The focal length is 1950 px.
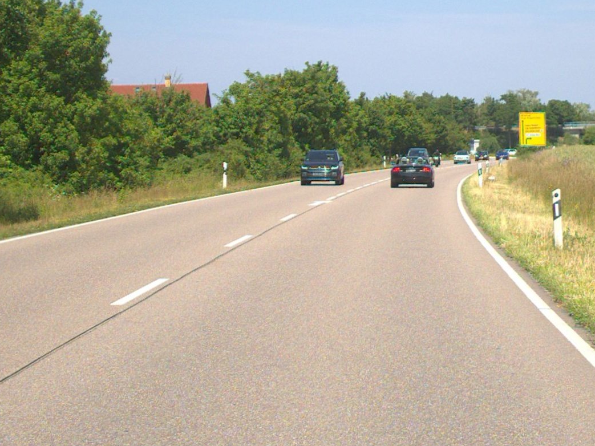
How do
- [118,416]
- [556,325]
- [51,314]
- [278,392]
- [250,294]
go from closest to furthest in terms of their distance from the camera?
[118,416] → [278,392] → [556,325] → [51,314] → [250,294]

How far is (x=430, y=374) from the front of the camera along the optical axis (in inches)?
532

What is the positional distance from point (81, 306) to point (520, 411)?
8.38 meters

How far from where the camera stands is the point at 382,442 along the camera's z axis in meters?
10.4

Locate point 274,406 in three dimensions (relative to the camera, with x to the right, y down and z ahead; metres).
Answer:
(-0.14, 1.10, 11.80)

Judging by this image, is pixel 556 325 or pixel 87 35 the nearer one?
pixel 556 325

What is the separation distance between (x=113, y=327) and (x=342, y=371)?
12.3ft

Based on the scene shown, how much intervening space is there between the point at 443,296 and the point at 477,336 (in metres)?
4.14

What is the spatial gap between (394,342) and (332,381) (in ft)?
9.42

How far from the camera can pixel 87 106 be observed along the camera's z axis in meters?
60.2

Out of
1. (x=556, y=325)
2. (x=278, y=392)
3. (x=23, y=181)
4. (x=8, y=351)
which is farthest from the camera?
(x=23, y=181)

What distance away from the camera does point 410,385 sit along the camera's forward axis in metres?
12.9

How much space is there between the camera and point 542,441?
10.4 metres

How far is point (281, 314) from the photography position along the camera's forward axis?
1852 cm

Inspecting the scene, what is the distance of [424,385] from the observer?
42.5ft

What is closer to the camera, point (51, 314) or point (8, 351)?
point (8, 351)

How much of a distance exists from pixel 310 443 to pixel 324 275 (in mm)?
13880

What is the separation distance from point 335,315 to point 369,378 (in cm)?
515

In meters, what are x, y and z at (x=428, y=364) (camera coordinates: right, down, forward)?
(0.95, 1.03, 14.28)

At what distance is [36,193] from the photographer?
55.7 meters

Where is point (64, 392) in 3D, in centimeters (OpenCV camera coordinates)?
(-147, 106, 1247)

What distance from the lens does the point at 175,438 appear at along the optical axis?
34.6ft

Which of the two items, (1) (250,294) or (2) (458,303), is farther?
(1) (250,294)
